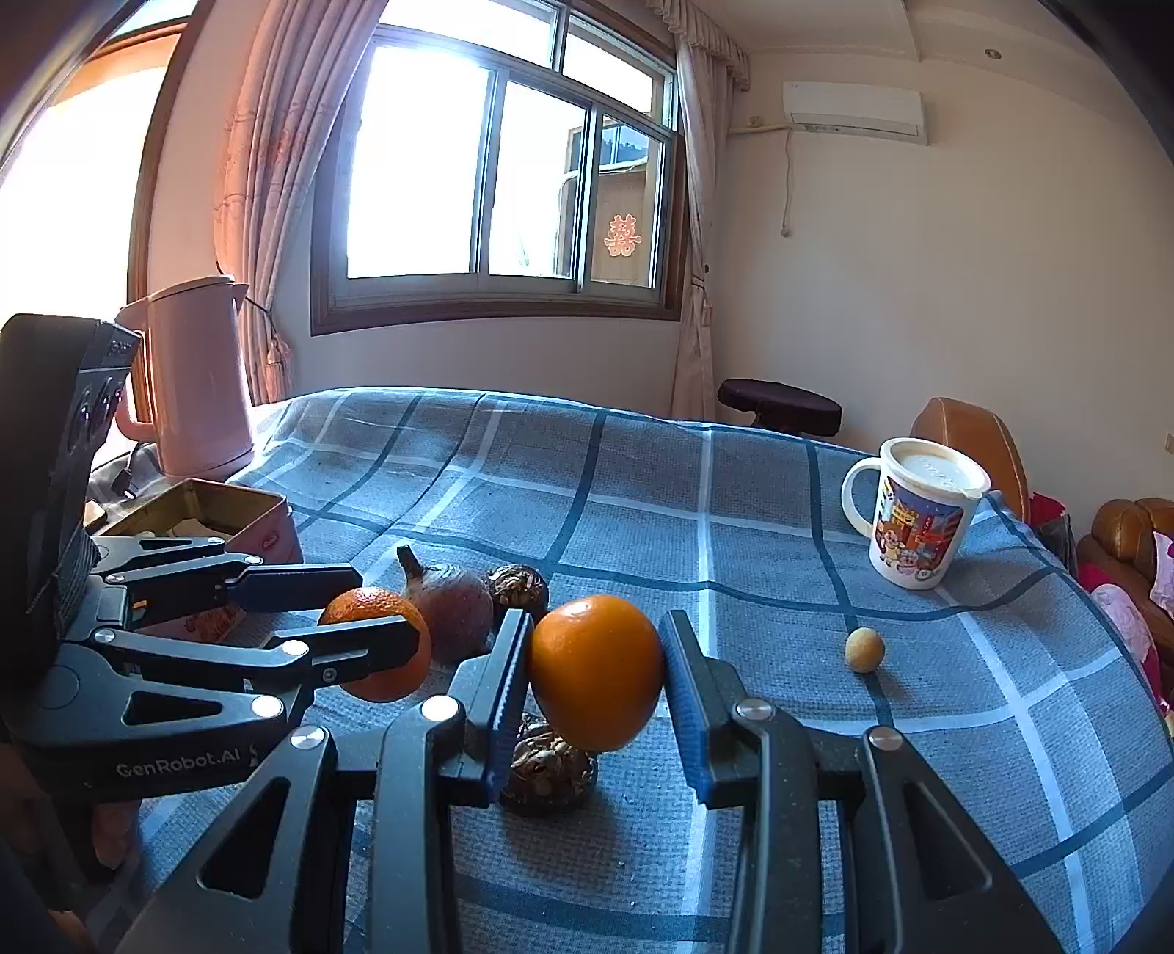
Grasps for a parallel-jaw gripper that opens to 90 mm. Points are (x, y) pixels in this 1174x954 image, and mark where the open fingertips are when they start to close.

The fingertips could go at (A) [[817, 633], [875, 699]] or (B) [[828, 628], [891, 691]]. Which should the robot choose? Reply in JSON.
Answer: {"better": "B", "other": "slips"}

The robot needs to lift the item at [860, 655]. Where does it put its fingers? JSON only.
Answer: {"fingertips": [[839, 629], [888, 686]]}

